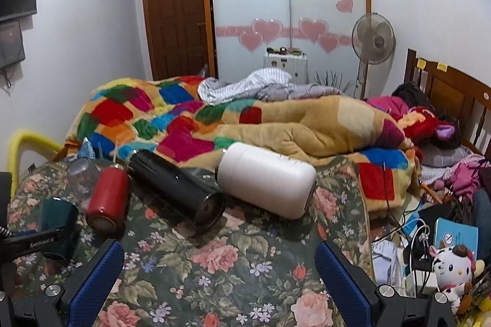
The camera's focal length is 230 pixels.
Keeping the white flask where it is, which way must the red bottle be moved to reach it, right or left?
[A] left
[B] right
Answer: B
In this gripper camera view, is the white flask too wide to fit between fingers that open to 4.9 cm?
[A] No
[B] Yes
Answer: B
